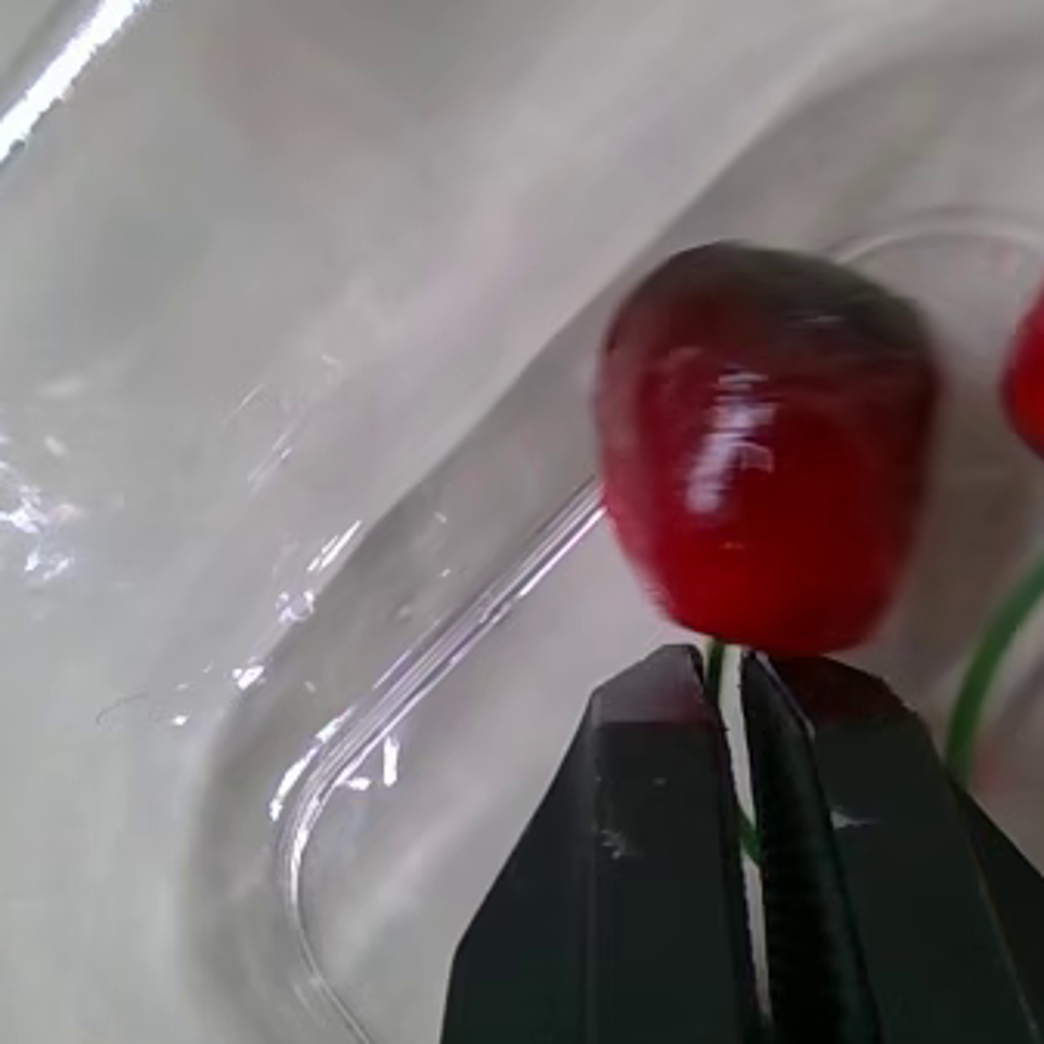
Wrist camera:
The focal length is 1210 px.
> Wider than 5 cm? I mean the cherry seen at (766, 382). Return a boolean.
false
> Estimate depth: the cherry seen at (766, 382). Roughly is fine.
9 cm, roughly.
